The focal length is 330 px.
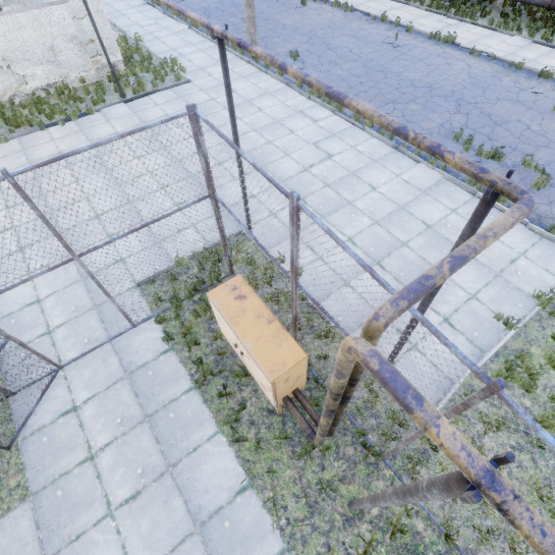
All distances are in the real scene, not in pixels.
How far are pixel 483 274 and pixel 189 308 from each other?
693 centimetres

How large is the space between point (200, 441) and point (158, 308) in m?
3.07

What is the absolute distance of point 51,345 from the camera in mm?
7042

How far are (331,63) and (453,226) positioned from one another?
10.8 m

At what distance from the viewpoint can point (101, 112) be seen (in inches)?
510

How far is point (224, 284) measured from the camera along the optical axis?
5246 millimetres

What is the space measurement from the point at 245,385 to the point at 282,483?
1.76m

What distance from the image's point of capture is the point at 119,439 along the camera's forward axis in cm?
589

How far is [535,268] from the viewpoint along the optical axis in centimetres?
767

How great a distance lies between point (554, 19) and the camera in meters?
16.8

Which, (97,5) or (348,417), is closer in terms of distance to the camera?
(348,417)

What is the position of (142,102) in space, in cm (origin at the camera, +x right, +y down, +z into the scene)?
(-547, -710, 1334)

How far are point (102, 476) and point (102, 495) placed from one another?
28 centimetres

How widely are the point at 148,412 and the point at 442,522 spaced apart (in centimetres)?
522

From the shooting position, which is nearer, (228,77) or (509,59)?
(228,77)

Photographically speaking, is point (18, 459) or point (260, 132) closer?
point (18, 459)

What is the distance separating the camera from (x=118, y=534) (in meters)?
5.09

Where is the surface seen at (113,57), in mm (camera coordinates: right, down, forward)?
(-7176, -9655, 14456)

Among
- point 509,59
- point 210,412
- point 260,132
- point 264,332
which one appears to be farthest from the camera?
point 509,59

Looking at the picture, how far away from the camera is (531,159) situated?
956 cm

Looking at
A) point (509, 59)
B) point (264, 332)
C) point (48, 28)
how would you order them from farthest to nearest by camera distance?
point (509, 59) > point (48, 28) > point (264, 332)

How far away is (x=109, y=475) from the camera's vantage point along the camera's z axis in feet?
18.3

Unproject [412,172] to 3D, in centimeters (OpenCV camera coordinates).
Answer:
(419, -323, 994)
